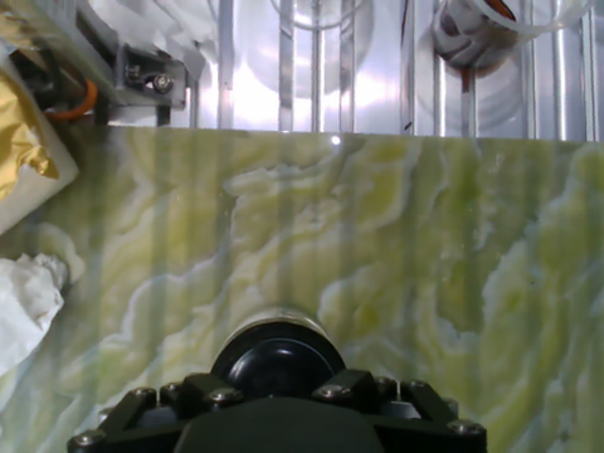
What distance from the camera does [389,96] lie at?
1.214 feet

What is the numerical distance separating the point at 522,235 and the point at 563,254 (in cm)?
2.8

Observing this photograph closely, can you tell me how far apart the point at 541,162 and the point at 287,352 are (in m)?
0.235

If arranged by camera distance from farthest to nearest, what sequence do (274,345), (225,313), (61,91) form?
1. (225,313)
2. (61,91)
3. (274,345)

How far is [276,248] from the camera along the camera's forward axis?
0.359m

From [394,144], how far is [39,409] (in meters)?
0.275

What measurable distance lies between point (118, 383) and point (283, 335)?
0.535ft

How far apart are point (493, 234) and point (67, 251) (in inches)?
10.59

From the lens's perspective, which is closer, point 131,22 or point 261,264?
point 131,22

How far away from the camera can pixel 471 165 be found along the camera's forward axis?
1.210ft

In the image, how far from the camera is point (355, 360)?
0.357m

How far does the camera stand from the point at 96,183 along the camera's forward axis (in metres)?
0.355

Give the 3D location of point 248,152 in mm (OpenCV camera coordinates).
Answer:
(-34, -47, 362)

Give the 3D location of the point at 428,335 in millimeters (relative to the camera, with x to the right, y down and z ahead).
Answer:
(79, 68, 360)

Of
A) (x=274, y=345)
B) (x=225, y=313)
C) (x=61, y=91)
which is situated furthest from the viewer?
(x=225, y=313)

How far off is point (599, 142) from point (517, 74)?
0.069 m

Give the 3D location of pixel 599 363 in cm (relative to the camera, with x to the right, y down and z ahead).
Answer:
(18.7, 8.6, 36.5)

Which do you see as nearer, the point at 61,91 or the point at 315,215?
the point at 61,91

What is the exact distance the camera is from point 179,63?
0.352 metres

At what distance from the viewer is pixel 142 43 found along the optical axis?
33.2 centimetres

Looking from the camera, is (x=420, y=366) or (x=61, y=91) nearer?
(x=61, y=91)

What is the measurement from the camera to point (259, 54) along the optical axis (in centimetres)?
36.7

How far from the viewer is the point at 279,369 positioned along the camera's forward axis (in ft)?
0.732
